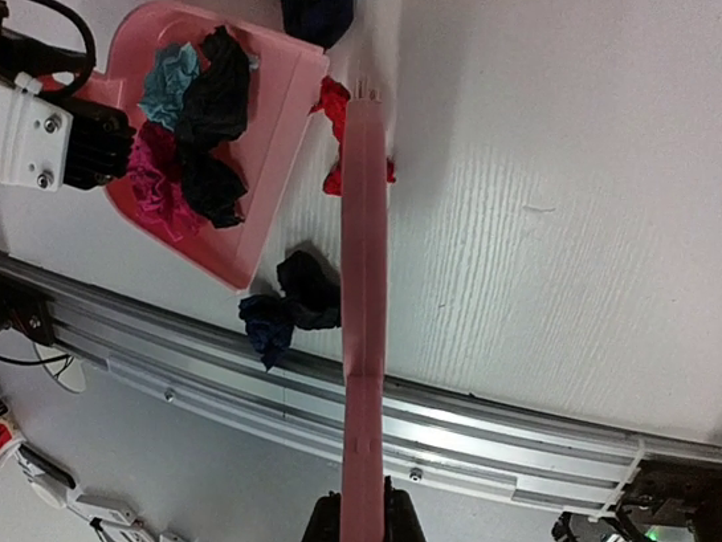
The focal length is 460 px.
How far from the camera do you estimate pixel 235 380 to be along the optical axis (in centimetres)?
37.0

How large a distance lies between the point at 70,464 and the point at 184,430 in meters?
0.363

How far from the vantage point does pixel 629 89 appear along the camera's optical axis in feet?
0.688

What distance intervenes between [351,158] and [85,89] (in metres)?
0.219

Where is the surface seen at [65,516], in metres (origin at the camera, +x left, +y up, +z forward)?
(1.041, -0.852, 1.204)

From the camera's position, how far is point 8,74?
0.458ft

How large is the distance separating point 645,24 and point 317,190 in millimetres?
225

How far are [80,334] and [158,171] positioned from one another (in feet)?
0.997

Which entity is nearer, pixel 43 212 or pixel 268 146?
pixel 268 146

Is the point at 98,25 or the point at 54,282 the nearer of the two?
the point at 98,25

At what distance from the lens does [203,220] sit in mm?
252

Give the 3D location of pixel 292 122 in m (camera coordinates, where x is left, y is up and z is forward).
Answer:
(0.034, 0.073, 0.215)

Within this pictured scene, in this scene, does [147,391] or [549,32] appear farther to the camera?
[147,391]

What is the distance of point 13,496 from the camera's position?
0.994 metres

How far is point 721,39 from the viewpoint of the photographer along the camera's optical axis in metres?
0.178

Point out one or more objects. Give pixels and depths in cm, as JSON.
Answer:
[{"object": "brush", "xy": [361, 297], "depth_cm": 10.1}]

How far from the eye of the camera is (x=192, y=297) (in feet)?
1.185

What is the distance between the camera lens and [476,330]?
30.0 centimetres
